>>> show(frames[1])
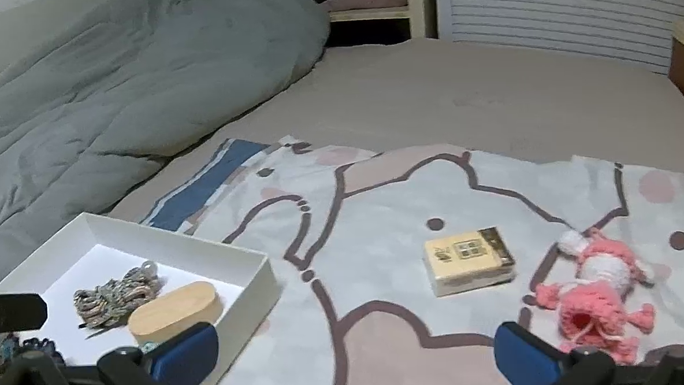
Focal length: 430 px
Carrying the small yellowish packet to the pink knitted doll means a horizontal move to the right in the frame.
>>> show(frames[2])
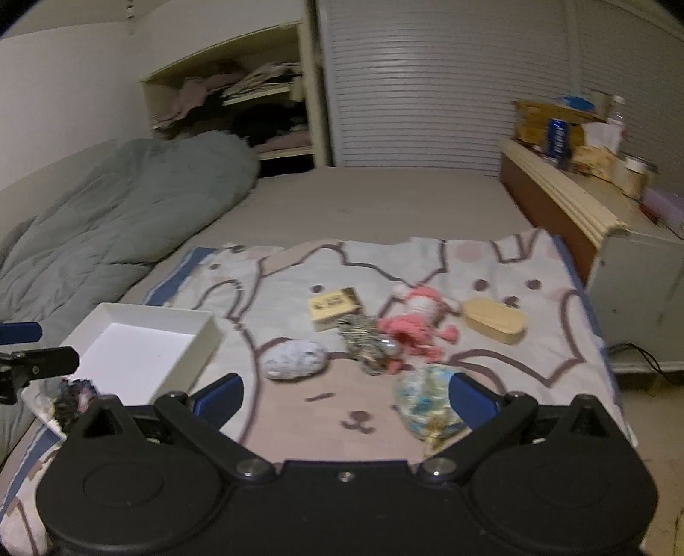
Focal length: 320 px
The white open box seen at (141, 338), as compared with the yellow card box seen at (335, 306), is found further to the left in the image.
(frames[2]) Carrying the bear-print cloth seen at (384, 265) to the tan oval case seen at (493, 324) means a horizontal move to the right in the frame.
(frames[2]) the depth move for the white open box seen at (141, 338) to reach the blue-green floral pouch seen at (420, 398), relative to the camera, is closer
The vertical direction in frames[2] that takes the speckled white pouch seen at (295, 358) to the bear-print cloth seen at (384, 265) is up.
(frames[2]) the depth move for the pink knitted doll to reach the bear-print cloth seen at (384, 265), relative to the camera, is farther
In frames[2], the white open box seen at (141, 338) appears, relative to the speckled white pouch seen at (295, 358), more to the left.
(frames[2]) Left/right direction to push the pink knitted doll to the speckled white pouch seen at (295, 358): left.
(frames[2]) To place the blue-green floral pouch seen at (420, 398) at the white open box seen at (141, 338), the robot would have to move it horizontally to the left in the image.
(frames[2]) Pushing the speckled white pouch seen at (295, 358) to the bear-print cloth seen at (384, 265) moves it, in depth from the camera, farther
